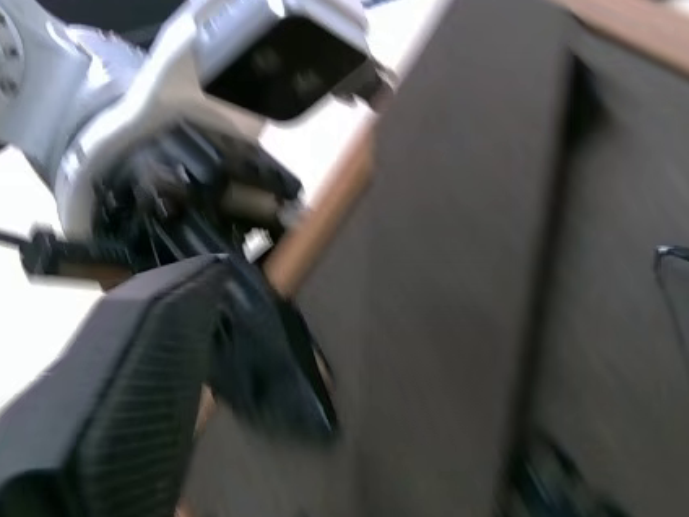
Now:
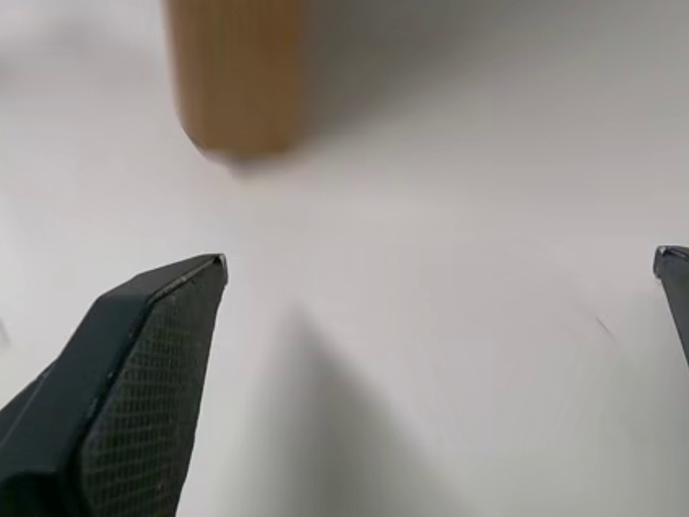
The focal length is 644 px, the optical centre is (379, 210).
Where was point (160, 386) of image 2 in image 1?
on the gripper
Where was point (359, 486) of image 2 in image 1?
out of view
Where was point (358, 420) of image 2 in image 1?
out of view
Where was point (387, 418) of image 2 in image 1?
out of view
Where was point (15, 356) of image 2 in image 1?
out of view
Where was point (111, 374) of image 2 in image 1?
on the gripper
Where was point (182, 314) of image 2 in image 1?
on the gripper
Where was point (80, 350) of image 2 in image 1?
on the gripper
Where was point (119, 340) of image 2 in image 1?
on the gripper
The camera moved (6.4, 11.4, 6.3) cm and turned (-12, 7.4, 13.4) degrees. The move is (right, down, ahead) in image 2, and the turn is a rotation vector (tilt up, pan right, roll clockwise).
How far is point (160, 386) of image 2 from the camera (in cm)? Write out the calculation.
Match in image 1: it moves with the camera, so can't triangulate
Depth by eye ≈ 7.2 cm
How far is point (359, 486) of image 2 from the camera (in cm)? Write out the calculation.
Match in image 1: out of view, so can't triangulate
Depth by eye ≈ 11.1 cm
